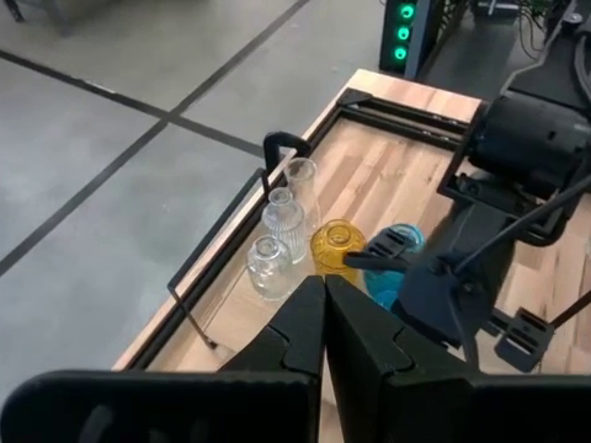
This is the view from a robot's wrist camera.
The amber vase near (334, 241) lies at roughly 0.50 metres from the camera.
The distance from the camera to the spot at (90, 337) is 1.49 metres.
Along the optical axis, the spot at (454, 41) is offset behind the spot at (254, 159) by 0.48 metres.
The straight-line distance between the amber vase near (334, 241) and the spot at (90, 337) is 1.35 metres.
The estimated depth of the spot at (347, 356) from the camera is 0.08 metres.
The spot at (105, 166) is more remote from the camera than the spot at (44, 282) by 0.42 metres.
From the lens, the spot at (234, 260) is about 0.66 metres away.
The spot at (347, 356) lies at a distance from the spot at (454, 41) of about 2.90 metres.
